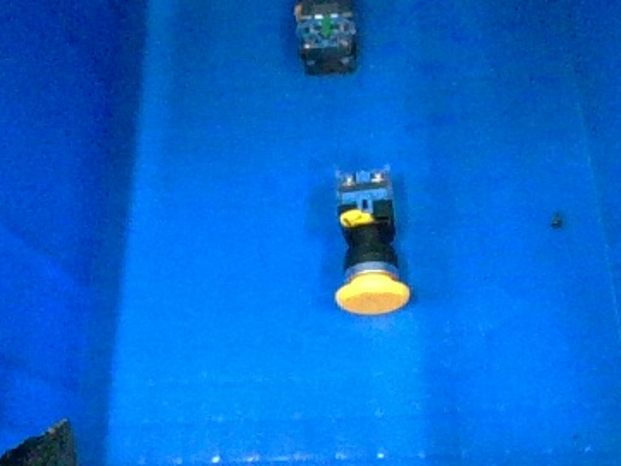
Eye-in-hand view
Operator: distance camera the surface at (x=176, y=174)
In cm, please.
Robot: It's 44.6 cm away.
Operator: How far does the surface at (x=542, y=55) lie from the point of view of this shot? In cm, please.
Robot: About 43.8 cm from the camera.
Operator: depth check: the surface at (x=272, y=186) beyond the surface at (x=269, y=461)? Yes or no?
Robot: Yes
Operator: Tell me the distance from the camera to the surface at (x=79, y=279). In cm, please.
Robot: I'd estimate 41.2 cm.
Operator: Please determine how far apart the surface at (x=79, y=279) and the surface at (x=272, y=186) are. In cm, please.
Robot: Estimated: 13.1 cm.
Operator: What's the length of the vector from the surface at (x=81, y=286) to the surface at (x=269, y=461)? In cm, please.
Robot: Around 15.8 cm.
